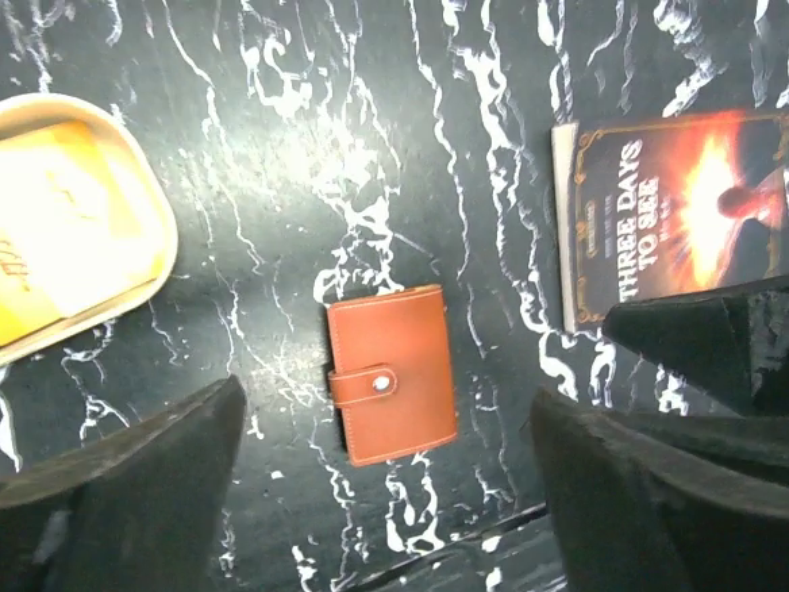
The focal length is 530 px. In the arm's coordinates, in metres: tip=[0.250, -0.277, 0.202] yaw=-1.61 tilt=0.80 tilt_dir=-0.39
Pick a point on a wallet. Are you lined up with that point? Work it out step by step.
Wallet: pixel (392, 385)
Going straight down, the gripper lands at: (285, 320)
Gap right in the image ≈ 0.062 m
Gap up in the image ≈ -0.040 m
Image right, in the arm's axes = (cos(yaw), sin(yaw)) = (cos(-1.61), sin(-1.61)) = (-0.039, -0.999)
Image up, in the arm's axes = (-sin(yaw), cos(yaw)) = (0.999, -0.039)
Move = gap right × image right + gap up × image up = 0.062 × (-0.039, -0.999) + (-0.040) × (0.999, -0.039) = (-0.042, -0.060) m
New position = tip + move = (0.250, -0.277) + (-0.042, -0.060) = (0.208, -0.337) m
Distance to move = √((-0.042)² + (-0.060)²) = 0.073 m
Lined up (within 0.02 m)? 0.073 ≥ 0.02, so no
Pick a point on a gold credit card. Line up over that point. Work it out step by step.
Gold credit card: pixel (58, 243)
Going straight down, the gripper lands at: (285, 320)
Gap right in the image ≈ -0.115 m
Gap up in the image ≈ 0.045 m
Image right, in the arm's axes = (cos(yaw), sin(yaw)) = (cos(-1.61), sin(-1.61)) = (-0.039, -0.999)
Image up, in the arm's axes = (-sin(yaw), cos(yaw)) = (0.999, -0.039)
Move = gap right × image right + gap up × image up = -0.115 × (-0.039, -0.999) + 0.045 × (0.999, -0.039) = (0.049, 0.113) m
New position = tip + move = (0.250, -0.277) + (0.049, 0.113) = (0.299, -0.164) m
Distance to move = √(0.049² + 0.113²) = 0.123 m
Lined up before moving (within 0.02 m)? 0.123 ≥ 0.02, so no
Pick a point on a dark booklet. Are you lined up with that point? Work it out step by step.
Dark booklet: pixel (672, 206)
Going straight down, the gripper lands at: (285, 320)
Gap right in the image ≈ 0.283 m
Gap up in the image ≈ 0.078 m
Image right, in the arm's axes = (cos(yaw), sin(yaw)) = (cos(-1.61), sin(-1.61)) = (-0.039, -0.999)
Image up, in the arm's axes = (-sin(yaw), cos(yaw)) = (0.999, -0.039)
Move = gap right × image right + gap up × image up = 0.283 × (-0.039, -0.999) + 0.078 × (0.999, -0.039) = (0.067, -0.286) m
New position = tip + move = (0.250, -0.277) + (0.067, -0.286) = (0.317, -0.563) m
Distance to move = √(0.067² + (-0.286)²) = 0.294 m
Lined up (within 0.02 m)? 0.294 ≥ 0.02, so no
